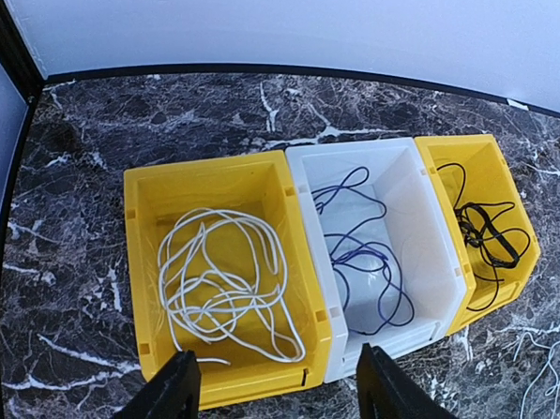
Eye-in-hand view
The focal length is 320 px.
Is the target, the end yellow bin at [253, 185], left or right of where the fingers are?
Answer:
Hmm, left.
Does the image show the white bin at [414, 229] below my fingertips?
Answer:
No.
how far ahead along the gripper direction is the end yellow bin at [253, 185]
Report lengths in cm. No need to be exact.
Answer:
Something like 18 cm.
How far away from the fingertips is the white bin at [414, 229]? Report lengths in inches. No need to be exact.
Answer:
8 in from the fingertips.
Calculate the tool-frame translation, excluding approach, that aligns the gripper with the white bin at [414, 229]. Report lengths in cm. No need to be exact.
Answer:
It's 12 cm to the right and 5 cm down.
